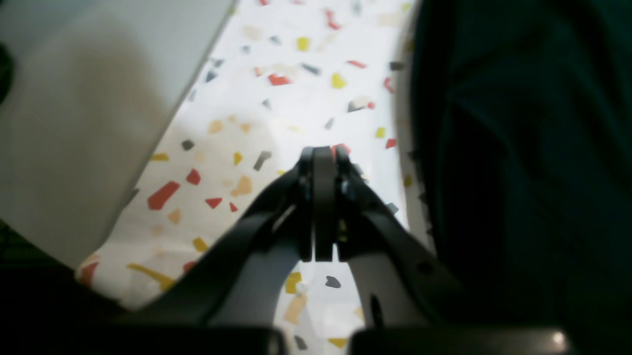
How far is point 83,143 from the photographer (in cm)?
18.2

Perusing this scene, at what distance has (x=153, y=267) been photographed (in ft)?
0.504

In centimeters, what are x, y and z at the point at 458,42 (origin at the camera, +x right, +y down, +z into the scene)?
(9.5, -9.5, 18.4)

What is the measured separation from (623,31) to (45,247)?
0.415 m

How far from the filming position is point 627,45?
179mm

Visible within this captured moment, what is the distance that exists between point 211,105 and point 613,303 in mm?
268

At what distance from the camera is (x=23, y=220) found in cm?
17.3

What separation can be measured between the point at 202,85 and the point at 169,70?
0.121ft

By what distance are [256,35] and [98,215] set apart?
160 mm

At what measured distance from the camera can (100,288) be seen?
144 mm

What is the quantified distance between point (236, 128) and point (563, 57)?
22.6 centimetres

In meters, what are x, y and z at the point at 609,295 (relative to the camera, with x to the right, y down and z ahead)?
(0.165, 0.066, 0.150)

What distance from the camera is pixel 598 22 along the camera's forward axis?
0.598 ft

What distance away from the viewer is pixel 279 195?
3.56 inches

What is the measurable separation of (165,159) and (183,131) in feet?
0.067

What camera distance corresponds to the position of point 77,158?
18.0 centimetres

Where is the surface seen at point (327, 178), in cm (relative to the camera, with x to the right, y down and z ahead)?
(0.2, -0.1, 10.0)

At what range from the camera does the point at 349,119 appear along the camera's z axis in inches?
7.00
